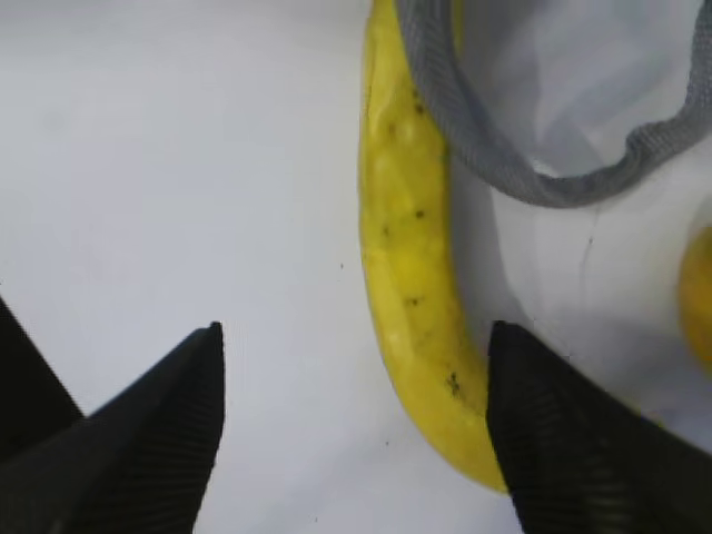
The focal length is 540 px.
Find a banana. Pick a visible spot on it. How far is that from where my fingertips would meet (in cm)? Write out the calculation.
Where the fingertips would meet: at (353, 361), depth ~ 12.1 cm
Banana: at (436, 367), depth ~ 17.7 cm
Forward = object depth - fingertip depth = 17.7 - 12.1 = 5.6 cm
Right of the fingertips ~ 2.6 cm
Down from the fingertips ~ 1.4 cm
Distance = sqrt(forward**2 + right**2 + down**2) = sqrt(5.6**2 + 2.6**2 + 1.4**2) = 6.3 cm
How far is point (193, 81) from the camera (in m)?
0.21
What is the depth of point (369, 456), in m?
0.23
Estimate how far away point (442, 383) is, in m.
0.18
